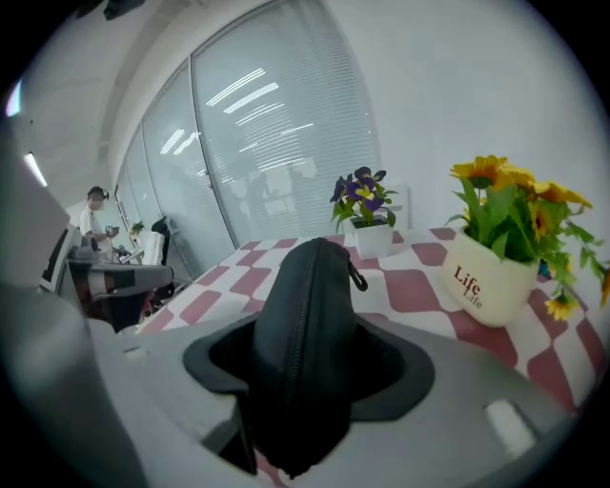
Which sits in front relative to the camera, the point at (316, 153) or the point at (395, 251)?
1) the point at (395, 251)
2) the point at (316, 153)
1
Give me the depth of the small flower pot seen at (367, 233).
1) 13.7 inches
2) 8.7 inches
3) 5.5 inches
2
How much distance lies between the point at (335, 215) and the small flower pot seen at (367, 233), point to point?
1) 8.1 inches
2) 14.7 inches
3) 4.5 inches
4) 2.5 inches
4
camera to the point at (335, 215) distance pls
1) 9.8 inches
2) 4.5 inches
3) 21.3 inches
1
